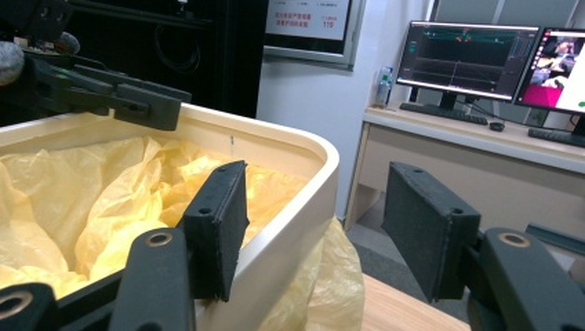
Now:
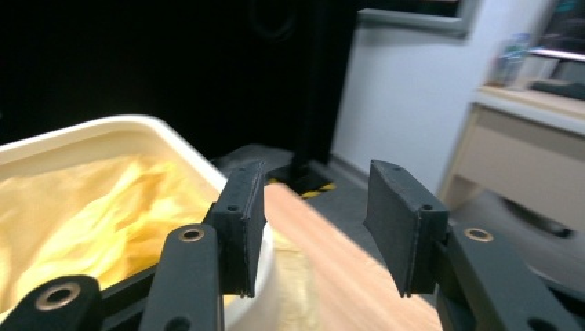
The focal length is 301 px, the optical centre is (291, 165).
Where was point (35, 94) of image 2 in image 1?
out of view
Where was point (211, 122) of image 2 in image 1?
hidden
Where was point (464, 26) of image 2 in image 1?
[348, 61]
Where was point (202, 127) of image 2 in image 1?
hidden
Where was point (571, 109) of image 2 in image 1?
[430, 122]
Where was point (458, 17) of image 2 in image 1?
[341, 53]
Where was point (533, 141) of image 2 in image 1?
[410, 148]
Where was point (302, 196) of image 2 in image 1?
hidden
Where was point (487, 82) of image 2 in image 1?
[371, 104]
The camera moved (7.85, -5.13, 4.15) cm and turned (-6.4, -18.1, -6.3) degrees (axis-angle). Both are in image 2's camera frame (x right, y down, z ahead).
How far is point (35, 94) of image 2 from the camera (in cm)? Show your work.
Same point in image 1: out of view, so can't triangulate
Depth ≈ 101.0 cm
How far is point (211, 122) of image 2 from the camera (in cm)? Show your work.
Same point in image 1: hidden, so can't triangulate
Depth ≈ 149.6 cm
